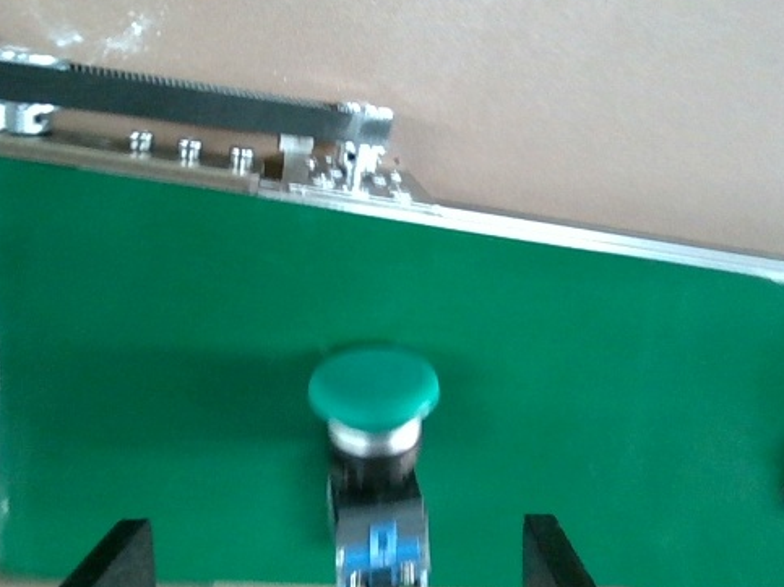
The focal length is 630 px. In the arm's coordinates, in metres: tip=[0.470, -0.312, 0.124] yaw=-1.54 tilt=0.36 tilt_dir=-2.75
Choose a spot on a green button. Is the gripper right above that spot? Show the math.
Green button: at (370, 388)
Spot straight below the gripper: (332, 435)
Offset right in the picture ≈ 0.013 m
Offset up in the picture ≈ 0.017 m
Picture right, in the arm's axes = (cos(yaw), sin(yaw)) = (cos(-1.54), sin(-1.54)) = (0.031, -1.000)
Picture up, in the arm's axes = (-sin(yaw), cos(yaw)) = (1.000, 0.031)
Move = offset right * picture right + offset up * picture up = 0.013 * (0.031, -1.000) + 0.017 * (1.000, 0.031) = (0.017, -0.012) m
Target = tip + move = (0.470, -0.312) + (0.017, -0.012) = (0.487, -0.324) m
Distance to move = sqrt(0.017^2 + (-0.012)^2) = 0.021 m
Lined up (within 0.02 m)? 0.021 >= 0.02, so no
